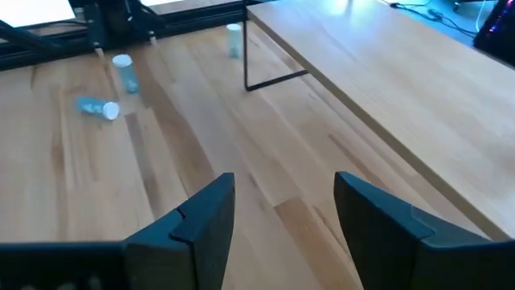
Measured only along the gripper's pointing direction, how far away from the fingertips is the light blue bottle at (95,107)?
12.8 in
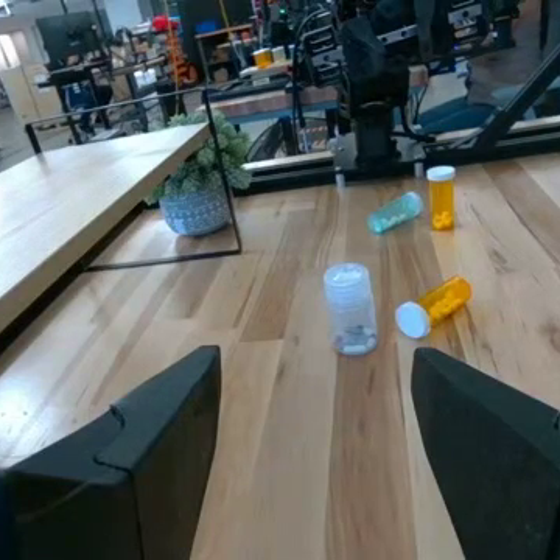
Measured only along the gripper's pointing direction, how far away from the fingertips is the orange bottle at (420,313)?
9.4 in
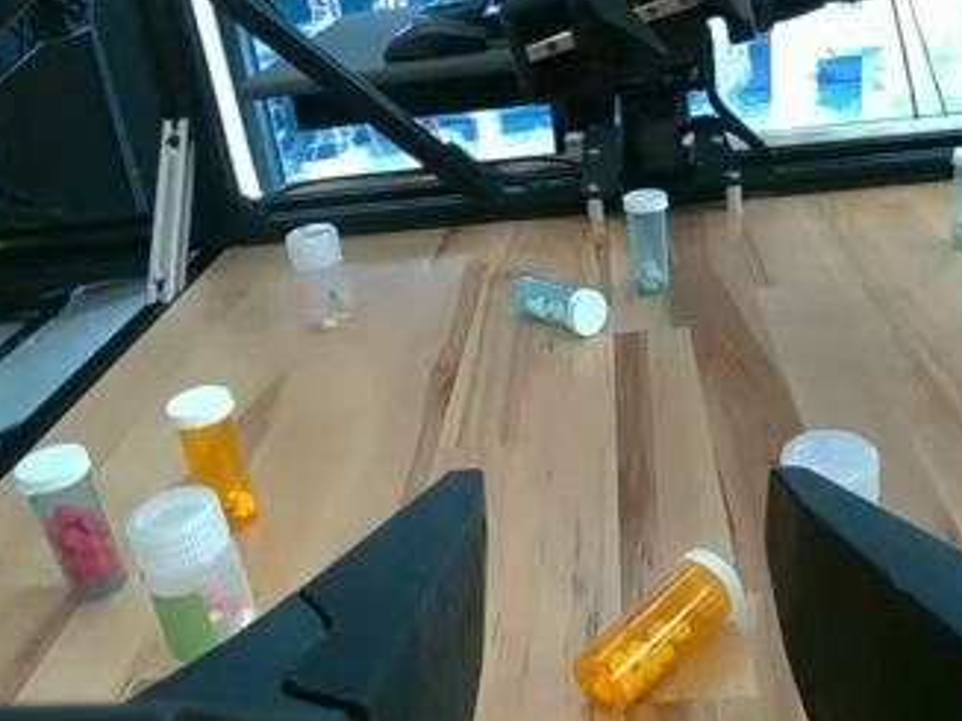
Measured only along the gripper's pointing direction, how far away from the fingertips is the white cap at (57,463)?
9.2 in
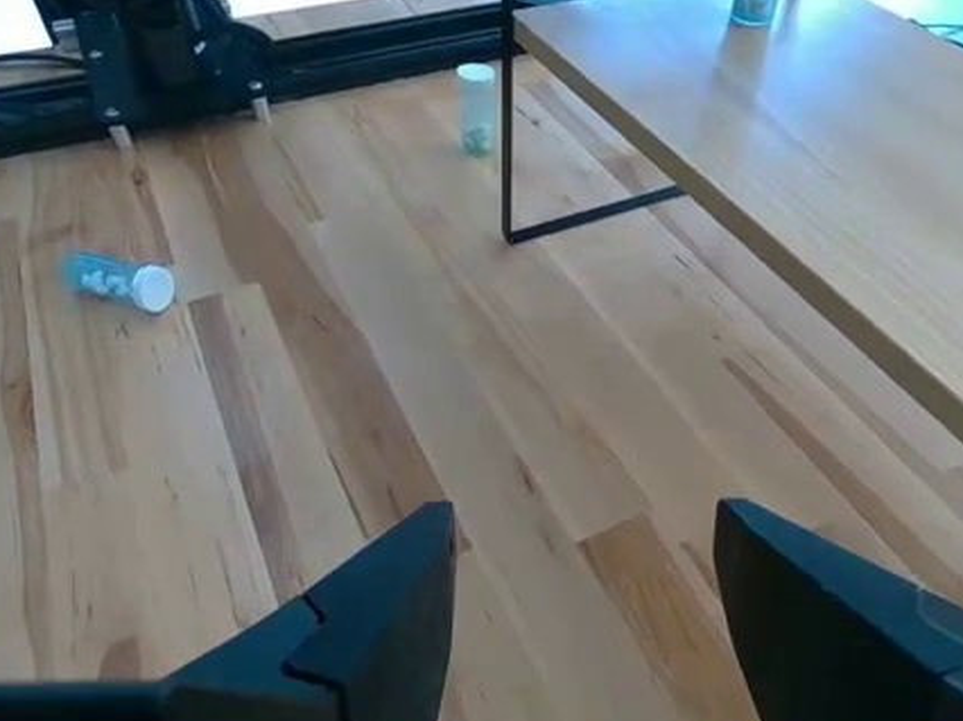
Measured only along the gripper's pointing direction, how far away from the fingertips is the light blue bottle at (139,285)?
12.8 in
